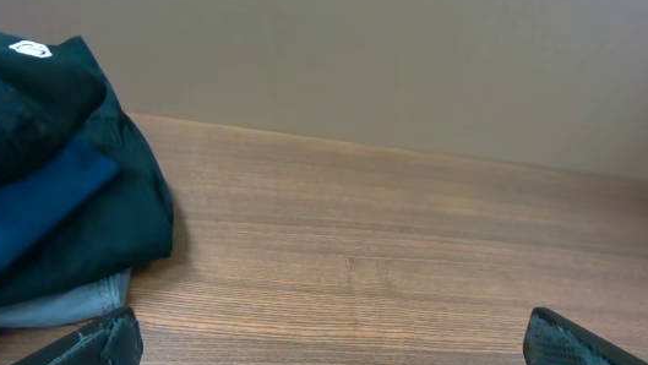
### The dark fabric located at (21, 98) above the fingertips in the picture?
yes

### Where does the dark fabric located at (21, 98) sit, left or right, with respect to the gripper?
left

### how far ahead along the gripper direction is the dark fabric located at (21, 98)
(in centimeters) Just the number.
17

